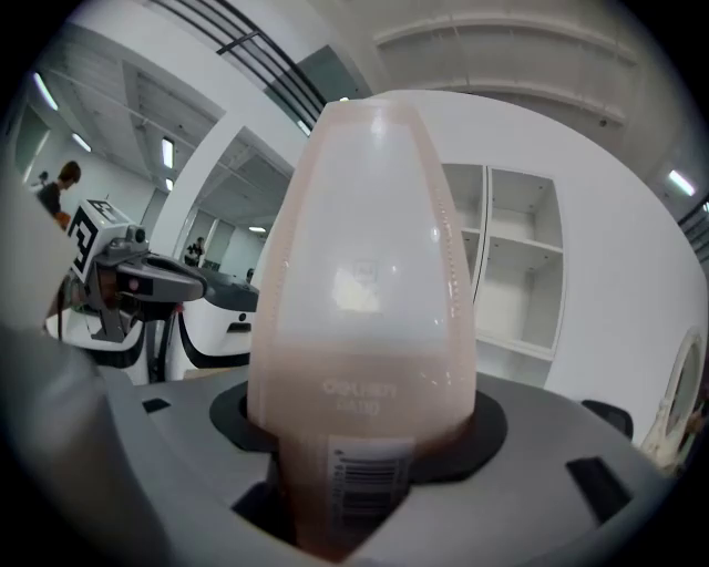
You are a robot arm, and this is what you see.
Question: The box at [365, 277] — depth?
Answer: 3.1 in.

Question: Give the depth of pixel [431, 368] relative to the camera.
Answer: 2.7 in.

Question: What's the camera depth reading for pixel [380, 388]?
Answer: 2.6 in.

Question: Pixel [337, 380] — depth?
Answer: 2.6 in.

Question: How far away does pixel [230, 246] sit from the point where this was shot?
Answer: 199.1 in.

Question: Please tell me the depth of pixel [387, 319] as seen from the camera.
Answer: 2.9 in.

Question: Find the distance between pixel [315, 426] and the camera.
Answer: 2.4 in.

